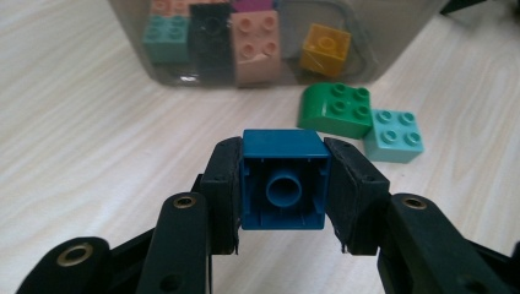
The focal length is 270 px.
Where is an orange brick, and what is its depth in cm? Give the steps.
Location: (255, 31)
Edges: (234, 49), (279, 45)
Apparent span = √((279 - 234)² + (49 - 45)²) = 45 px
Real span ≈ 2.9 cm
Distance from the camera = focal length × real span / apparent span = 270 × 2.9 / 45 = 17.4 cm
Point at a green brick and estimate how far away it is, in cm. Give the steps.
Location: (335, 107)
Edges: (301, 101), (370, 115)
Apparent span = √((370 - 301)² + (115 - 101)²) = 70 px
Real span ≈ 5.1 cm
Distance from the camera = focal length × real span / apparent span = 270 × 5.1 / 70 = 19.7 cm
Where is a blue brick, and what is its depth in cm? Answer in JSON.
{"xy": [393, 141], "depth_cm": 17.2}
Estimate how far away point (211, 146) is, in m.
0.184
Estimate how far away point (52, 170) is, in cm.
16.7
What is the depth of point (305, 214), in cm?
9.7
